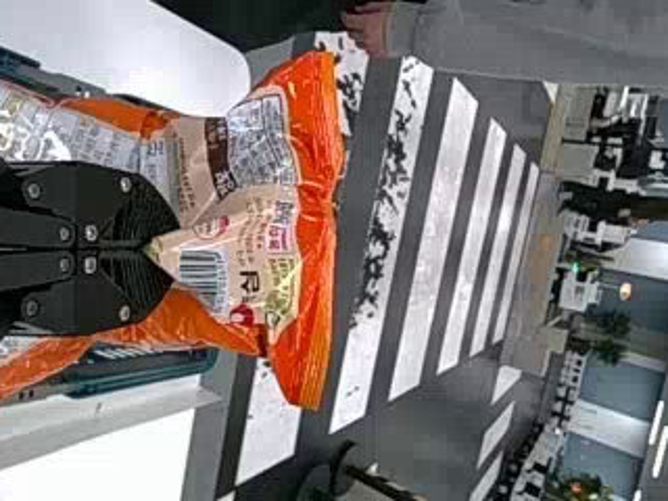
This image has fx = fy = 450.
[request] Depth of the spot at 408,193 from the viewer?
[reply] Around 9.1 ft.
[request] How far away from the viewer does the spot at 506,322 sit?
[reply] Depth: 19.6 ft.
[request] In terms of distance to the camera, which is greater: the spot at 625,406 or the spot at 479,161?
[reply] I'd go with the spot at 625,406.
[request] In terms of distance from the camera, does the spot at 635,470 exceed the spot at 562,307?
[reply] yes
